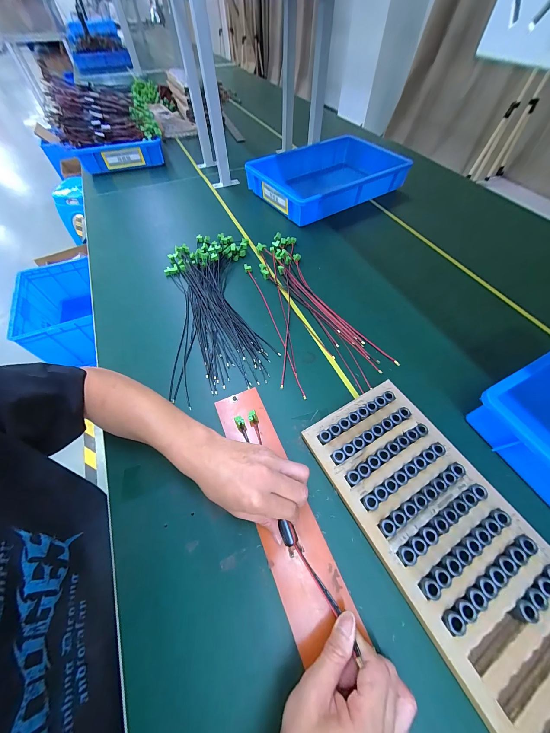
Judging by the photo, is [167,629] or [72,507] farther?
[72,507]

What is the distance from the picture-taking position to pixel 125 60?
127.2cm

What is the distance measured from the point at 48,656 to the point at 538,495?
0.574m

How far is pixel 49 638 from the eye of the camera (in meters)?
0.221

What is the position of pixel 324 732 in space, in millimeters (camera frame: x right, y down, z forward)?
(38, 284, 192)

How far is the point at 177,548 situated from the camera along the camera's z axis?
0.309 meters

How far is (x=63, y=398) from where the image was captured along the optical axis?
0.292 m

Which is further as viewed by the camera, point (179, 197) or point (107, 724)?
point (179, 197)

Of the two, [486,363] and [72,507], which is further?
[486,363]

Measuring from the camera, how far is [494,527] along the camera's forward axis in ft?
0.960

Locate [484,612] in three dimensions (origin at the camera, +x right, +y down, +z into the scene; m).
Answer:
(0.219, 0.257, 0.258)

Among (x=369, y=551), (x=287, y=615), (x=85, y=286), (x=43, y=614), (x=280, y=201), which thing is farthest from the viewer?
(x=85, y=286)

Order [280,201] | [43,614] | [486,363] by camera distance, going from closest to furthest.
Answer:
[43,614], [486,363], [280,201]

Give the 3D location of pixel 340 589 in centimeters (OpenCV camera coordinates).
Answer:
(7.4, 25.3, 28.1)

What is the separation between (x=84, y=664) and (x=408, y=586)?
34.2cm

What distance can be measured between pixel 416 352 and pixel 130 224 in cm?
96.1

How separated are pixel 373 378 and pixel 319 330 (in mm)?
142

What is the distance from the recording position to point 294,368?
45.2 centimetres

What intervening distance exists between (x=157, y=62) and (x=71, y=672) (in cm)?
255.3

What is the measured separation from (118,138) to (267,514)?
1120 mm

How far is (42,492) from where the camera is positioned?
0.890ft

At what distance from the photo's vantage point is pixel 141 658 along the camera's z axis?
263 millimetres

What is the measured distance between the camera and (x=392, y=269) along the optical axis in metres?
0.613
